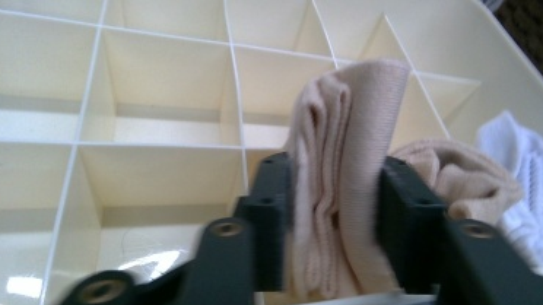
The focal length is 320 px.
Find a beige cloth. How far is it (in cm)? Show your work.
Pixel: (476, 186)
Endpoints: (425, 140), (501, 215)
Apparent size = sqrt((501 - 425)^2 + (215 - 140)^2) = 107 px
True size ≈ 4.3 cm
Distance from the camera = focal length * true size / apparent size = 320 * 4.3 / 107 = 12.9 cm
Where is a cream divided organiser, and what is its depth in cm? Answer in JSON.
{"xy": [145, 88], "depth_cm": 17.0}
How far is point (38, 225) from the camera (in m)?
0.131
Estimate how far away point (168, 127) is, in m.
0.176
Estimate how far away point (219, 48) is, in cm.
15.7
